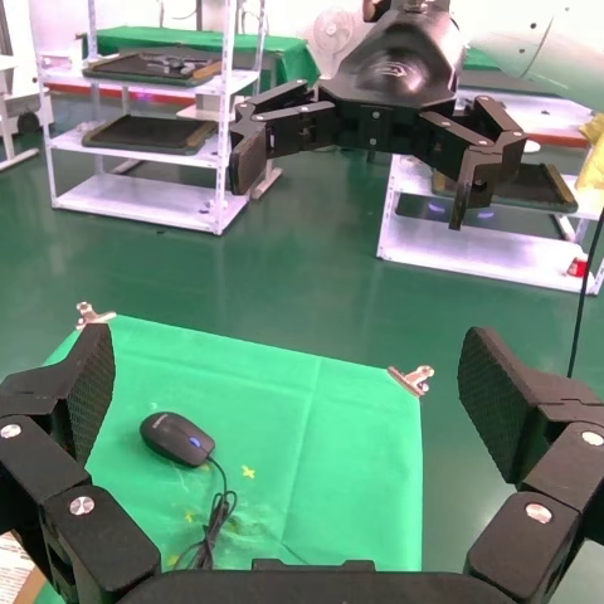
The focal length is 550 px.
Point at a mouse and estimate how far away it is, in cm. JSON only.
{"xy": [171, 434], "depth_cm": 66.9}
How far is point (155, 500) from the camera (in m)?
0.634
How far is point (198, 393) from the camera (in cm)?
77.7
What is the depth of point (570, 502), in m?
0.087
